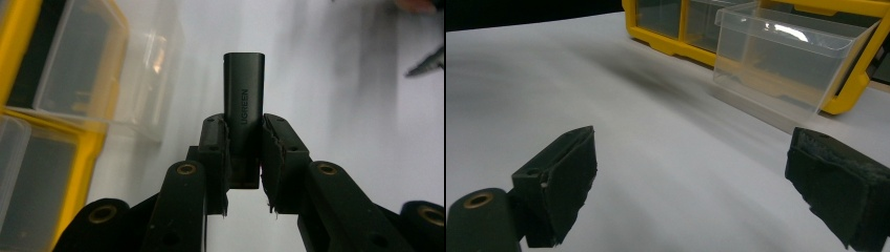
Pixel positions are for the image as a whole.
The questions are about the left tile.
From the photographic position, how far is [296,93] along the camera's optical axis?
0.802 ft

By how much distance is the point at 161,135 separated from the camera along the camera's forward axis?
24.3 cm

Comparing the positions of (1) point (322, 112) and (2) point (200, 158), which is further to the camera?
(1) point (322, 112)

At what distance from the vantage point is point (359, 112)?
23.6 cm

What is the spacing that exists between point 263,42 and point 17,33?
217mm

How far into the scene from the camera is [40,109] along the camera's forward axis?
0.150m

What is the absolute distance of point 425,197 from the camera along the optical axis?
21.4 cm

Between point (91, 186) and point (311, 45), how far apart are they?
28.4 cm

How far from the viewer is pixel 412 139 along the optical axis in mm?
226

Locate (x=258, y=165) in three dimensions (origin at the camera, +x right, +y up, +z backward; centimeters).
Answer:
(1.5, -1.6, -9.3)

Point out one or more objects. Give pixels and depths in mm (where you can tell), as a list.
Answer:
- small adapter (243,105): 87 mm
- yellow organizer (84,147): 220 mm
- clear drawer (152,68)

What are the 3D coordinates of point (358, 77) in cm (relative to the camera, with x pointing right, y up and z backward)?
(14.9, 5.2, -24.4)

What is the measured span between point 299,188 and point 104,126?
186 millimetres

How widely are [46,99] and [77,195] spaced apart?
10.1 centimetres

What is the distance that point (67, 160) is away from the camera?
20.9cm

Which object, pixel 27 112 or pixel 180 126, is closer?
pixel 27 112

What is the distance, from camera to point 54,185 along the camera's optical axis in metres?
0.196

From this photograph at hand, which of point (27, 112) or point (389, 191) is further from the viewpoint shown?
point (389, 191)
